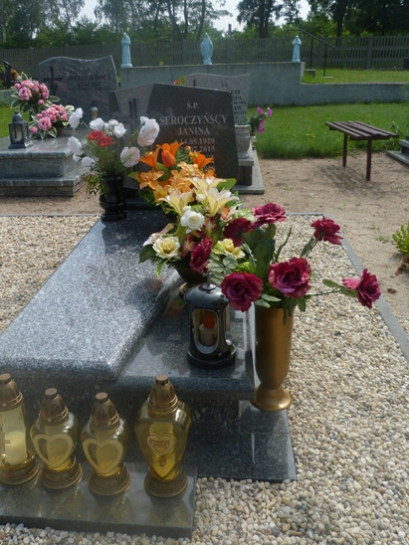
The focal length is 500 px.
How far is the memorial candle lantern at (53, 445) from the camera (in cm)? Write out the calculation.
Endpoints: (49, 388), (58, 490)
Physical size ≈ 25.5 cm
Size in pixels = sqrt((58 - 49)^2 + (490 - 388)^2) = 102 px
Distance = focal length * physical size / size in pixels = 500 * 25.5 / 102 = 125.0 cm
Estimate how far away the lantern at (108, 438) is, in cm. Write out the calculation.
Endpoints: (103, 392), (106, 496)
Physical size ≈ 28.6 cm
Size in pixels = sqrt((106 - 103)^2 + (496 - 392)^2) = 104 px
Distance = focal length * physical size / size in pixels = 500 * 28.6 / 104 = 137.5 cm
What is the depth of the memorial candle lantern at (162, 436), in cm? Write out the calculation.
Endpoints: (162, 374), (162, 498)
Physical size ≈ 33.4 cm
Size in pixels = 498 - 374 = 124 px
Distance = focal length * physical size / size in pixels = 500 * 33.4 / 124 = 134.7 cm
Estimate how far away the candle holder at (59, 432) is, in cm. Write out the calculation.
Endpoints: (50, 388), (59, 489)
Physical size ≈ 25.4 cm
Size in pixels = sqrt((59 - 50)^2 + (489 - 388)^2) = 101 px
Distance = focal length * physical size / size in pixels = 500 * 25.4 / 101 = 125.7 cm
